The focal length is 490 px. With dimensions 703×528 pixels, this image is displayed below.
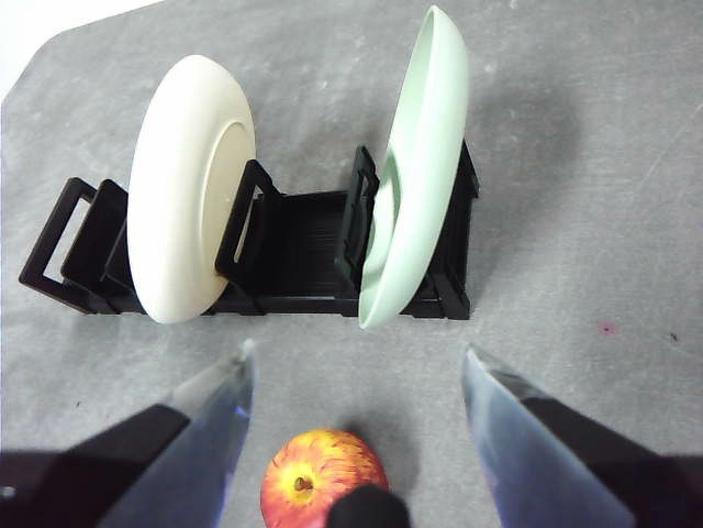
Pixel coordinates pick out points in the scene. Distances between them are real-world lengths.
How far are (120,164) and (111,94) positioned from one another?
163 mm

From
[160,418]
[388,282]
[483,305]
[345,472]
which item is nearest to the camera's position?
[160,418]

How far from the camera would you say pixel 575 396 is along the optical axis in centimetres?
30.8

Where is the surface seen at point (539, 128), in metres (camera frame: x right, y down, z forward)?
(0.148, -0.111, 0.410)

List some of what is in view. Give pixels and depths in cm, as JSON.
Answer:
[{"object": "apple", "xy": [320, 484], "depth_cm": 27.8}]

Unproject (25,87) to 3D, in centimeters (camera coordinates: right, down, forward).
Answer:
(-57.4, -30.1, 85.1)

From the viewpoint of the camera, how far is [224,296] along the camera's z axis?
420mm

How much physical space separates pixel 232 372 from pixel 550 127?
37.4 centimetres

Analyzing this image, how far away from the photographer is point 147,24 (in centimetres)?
78.1

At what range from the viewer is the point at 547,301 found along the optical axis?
1.121 ft

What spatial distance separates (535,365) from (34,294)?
1.786 feet

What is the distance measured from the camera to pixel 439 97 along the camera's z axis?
0.227 m

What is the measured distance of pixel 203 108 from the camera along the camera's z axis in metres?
0.313

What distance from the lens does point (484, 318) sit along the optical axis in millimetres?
353

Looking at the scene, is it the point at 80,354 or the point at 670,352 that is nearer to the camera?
the point at 670,352

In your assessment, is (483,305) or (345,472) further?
(483,305)

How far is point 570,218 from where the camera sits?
0.363 m

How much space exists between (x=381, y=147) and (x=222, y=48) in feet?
1.074
